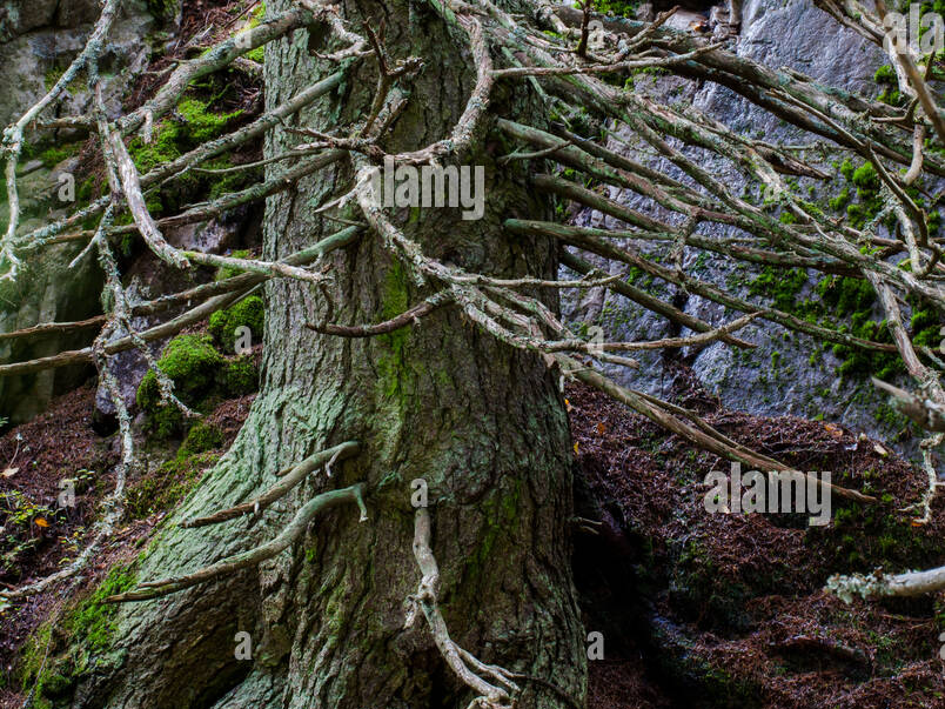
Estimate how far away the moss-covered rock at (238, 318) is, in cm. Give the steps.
Edges: (208, 332), (263, 305)
Real span ≈ 32.5 cm
Span in pixels = √((263 − 208)² + (332 − 305)²) = 61 px
Focal length ≈ 1040 px
Distance = focal length × real span ÷ span in pixels = 1040 × 32.5 ÷ 61 = 554.1 cm
